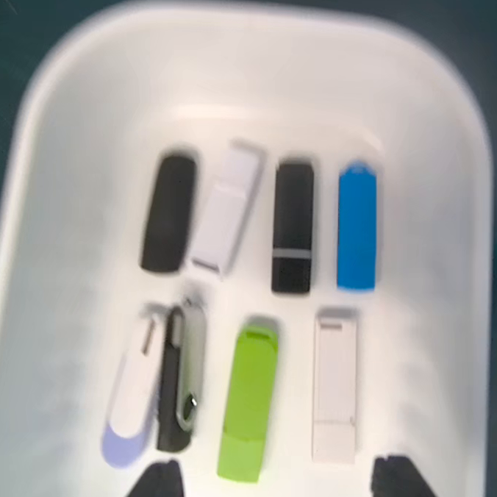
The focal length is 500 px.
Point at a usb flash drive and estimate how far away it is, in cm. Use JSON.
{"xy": [235, 181], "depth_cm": 23.2}
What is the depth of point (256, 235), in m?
0.232
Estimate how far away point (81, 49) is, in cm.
18.4
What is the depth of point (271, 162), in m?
0.236
